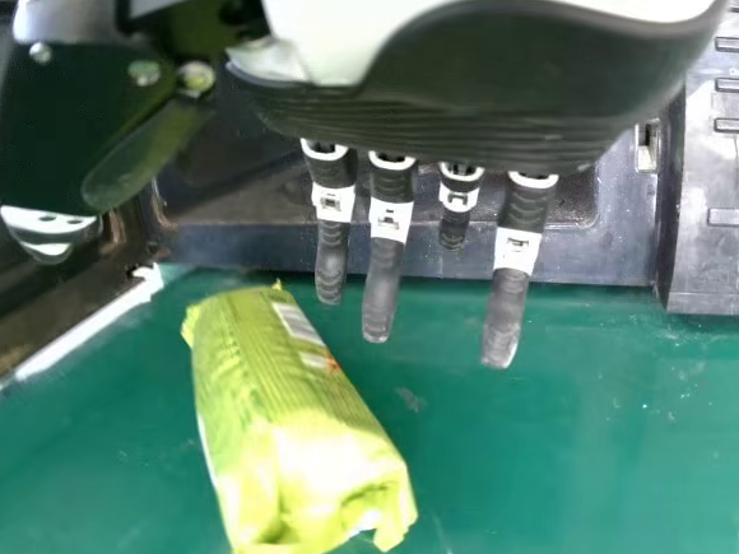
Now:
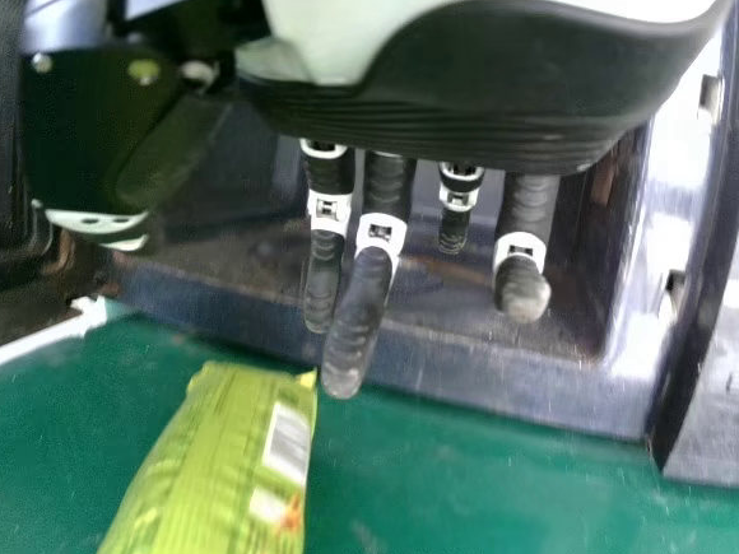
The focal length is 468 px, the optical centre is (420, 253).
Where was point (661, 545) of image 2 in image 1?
[671, 374]
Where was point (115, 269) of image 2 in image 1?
[162, 235]
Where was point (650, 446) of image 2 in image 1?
[656, 290]
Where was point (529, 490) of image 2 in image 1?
[548, 341]
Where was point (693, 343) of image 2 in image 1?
[672, 186]
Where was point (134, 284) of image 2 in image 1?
[183, 243]
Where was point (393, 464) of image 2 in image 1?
[427, 338]
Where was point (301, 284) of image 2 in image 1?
hidden
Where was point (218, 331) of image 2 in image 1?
[264, 264]
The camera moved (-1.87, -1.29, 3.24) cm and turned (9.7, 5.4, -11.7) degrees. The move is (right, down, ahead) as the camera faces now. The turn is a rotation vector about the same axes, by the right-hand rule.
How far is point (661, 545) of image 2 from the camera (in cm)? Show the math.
In image 1: (671, 374)
Lens distortion: too large to triangulate
Depth ≈ 14.8 cm
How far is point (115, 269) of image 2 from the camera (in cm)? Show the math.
In image 1: (162, 235)
Lens distortion: too large to triangulate
Depth ≈ 26.0 cm
